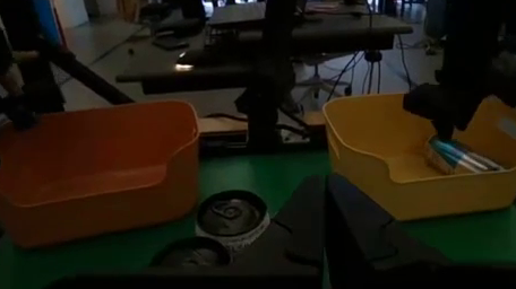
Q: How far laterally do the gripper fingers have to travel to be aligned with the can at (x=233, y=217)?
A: 4 cm to the left
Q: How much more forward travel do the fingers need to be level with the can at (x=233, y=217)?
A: 14 cm
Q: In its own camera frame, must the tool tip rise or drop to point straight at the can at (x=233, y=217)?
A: down
